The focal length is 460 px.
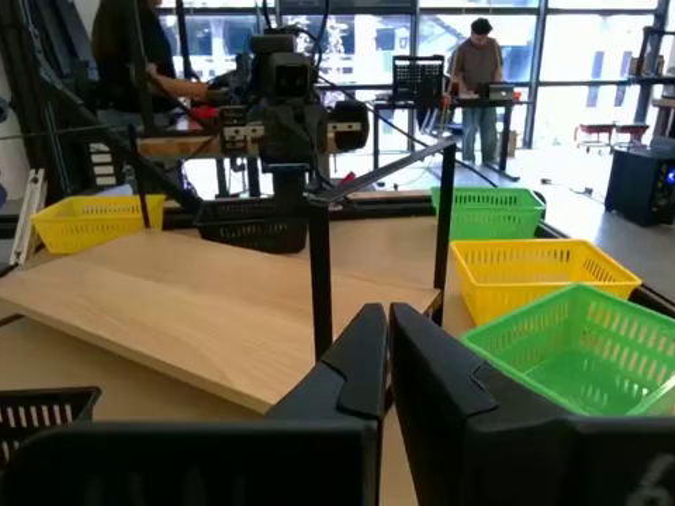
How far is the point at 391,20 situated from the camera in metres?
4.187

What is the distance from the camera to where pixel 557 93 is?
4.365m

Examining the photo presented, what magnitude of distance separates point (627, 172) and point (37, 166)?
371.4 cm

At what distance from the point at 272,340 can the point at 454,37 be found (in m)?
4.616

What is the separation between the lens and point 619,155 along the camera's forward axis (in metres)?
3.348

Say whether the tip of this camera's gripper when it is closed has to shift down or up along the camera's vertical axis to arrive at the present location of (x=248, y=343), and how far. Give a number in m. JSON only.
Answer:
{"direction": "down", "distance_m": 0.051}

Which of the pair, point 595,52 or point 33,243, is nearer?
point 33,243

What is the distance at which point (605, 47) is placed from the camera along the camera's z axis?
422.7cm

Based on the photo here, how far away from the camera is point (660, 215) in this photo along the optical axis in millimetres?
3192

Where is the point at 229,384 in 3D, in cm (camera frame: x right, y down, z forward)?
(-7.0, 8.6, 30.3)

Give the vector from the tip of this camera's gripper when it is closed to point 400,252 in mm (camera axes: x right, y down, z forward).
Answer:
(71, -19, 508)

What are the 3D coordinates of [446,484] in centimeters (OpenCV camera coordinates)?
(1.6, 3.4, 6.7)

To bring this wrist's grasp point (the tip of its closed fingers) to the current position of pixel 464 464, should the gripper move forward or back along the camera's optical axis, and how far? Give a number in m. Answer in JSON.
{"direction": "back", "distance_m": 0.049}

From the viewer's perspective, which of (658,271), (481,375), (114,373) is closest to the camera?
(481,375)

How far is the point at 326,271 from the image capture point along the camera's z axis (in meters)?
0.217

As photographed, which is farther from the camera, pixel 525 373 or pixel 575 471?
pixel 525 373

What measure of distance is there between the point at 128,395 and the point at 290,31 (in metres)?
0.466

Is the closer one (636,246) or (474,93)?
(636,246)

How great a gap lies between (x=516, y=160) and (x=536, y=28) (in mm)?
1244

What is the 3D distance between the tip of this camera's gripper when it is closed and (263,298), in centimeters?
31.7

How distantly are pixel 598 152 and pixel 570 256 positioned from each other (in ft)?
14.906

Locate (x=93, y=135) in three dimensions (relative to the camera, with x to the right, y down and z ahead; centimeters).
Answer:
(-36.8, -17.8, 69.7)

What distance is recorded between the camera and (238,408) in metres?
0.345

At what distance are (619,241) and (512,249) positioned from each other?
3.002m

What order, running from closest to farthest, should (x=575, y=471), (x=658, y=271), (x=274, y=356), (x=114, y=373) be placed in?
(x=575, y=471) < (x=274, y=356) < (x=114, y=373) < (x=658, y=271)

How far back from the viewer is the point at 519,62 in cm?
434.5

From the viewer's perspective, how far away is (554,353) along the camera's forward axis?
15.09 inches
